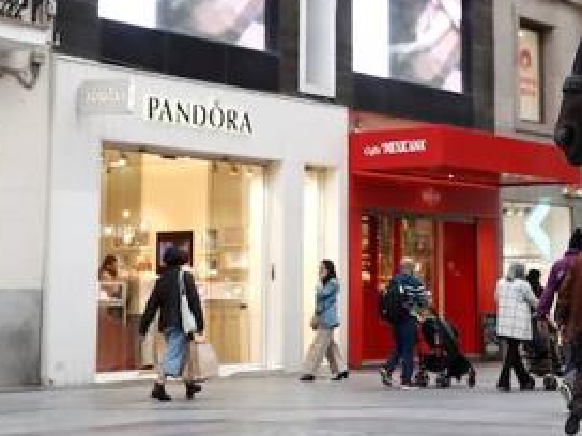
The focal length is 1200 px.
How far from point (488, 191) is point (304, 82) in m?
5.04

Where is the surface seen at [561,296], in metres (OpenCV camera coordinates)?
(2.74, 0.79, 11.89)

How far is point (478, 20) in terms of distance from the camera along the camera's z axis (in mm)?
24306

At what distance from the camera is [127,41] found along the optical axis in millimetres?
18869

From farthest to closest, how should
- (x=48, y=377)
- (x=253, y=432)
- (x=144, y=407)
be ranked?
(x=48, y=377)
(x=144, y=407)
(x=253, y=432)

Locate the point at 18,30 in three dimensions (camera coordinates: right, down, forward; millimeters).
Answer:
(-3546, -2477, 16882)

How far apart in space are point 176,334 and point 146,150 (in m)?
4.51

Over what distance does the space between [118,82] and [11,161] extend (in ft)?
6.04

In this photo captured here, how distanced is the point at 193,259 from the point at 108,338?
207 centimetres

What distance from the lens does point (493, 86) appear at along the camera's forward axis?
2445 cm

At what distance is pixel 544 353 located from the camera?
17.4 m

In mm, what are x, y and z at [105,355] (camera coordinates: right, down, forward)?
(-2731, 2098, 18761)

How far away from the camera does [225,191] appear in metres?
20.5

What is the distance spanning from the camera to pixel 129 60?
61.8 ft

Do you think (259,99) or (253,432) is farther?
(259,99)

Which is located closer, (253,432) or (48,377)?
(253,432)

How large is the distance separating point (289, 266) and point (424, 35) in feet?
19.1

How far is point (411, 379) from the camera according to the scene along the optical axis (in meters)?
17.8

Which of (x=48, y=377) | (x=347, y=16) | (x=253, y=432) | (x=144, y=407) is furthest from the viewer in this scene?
(x=347, y=16)

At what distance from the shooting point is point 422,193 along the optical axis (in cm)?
2299

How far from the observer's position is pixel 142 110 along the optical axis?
18615mm

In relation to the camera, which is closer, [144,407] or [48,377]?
[144,407]

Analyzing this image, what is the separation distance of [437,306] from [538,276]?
3213 millimetres
